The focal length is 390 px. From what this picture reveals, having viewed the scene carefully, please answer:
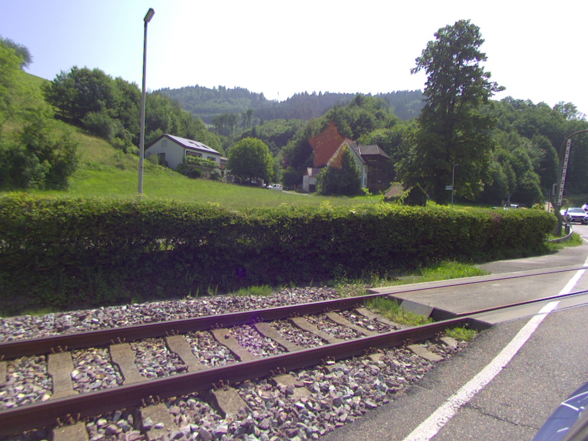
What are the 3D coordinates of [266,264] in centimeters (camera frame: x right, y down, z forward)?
(-59, 89, 831)

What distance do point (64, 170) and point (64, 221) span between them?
44931 mm

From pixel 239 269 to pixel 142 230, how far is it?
2.16m

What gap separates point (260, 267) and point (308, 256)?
4.15 ft

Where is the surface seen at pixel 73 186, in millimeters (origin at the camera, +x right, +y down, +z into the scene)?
(-27677, -4120, 46858)

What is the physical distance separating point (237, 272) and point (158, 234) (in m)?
1.83

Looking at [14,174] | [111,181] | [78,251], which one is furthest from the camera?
[111,181]

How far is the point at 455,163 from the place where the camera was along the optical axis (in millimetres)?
58774

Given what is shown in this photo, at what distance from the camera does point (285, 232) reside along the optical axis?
8.24 metres

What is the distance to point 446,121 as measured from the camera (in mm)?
59819

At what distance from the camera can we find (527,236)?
1404cm

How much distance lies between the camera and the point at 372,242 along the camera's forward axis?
9.56 m

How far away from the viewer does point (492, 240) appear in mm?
13392

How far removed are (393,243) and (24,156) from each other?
144ft

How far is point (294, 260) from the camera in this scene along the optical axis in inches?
342

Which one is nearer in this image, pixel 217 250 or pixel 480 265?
pixel 217 250

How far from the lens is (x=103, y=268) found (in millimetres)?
6635

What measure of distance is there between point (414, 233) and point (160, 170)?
70414mm

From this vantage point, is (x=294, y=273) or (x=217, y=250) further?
(x=294, y=273)

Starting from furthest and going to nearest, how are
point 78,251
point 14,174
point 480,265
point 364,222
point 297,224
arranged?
point 14,174, point 480,265, point 364,222, point 297,224, point 78,251

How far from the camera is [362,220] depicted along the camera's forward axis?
925 centimetres

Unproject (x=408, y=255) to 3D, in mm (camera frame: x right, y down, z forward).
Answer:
(2934, 867, 10446)

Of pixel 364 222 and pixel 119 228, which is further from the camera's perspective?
pixel 364 222
